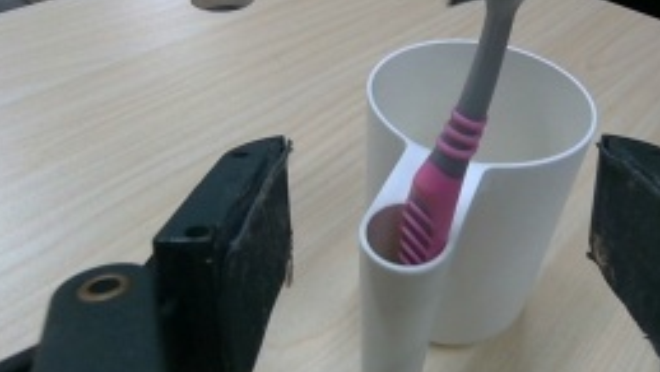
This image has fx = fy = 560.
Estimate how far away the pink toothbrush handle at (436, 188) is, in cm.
12.4
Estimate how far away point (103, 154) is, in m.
0.288
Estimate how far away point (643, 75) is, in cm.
40.2
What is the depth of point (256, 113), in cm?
32.7
